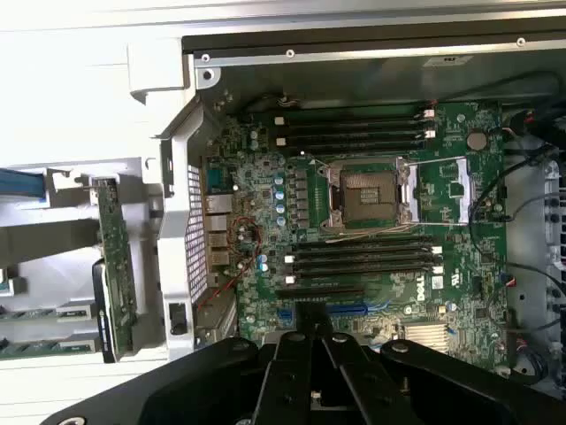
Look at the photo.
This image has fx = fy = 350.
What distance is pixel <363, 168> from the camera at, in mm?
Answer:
Somewhere near 358 mm.
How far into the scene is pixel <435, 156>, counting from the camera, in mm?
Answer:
Depth: 361 mm.
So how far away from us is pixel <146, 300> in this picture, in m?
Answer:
0.377 m, roughly.
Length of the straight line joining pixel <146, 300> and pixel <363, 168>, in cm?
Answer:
approx 27.2 cm
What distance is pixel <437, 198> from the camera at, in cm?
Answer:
That's 36.3 cm.
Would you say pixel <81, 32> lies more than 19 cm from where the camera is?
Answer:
Yes
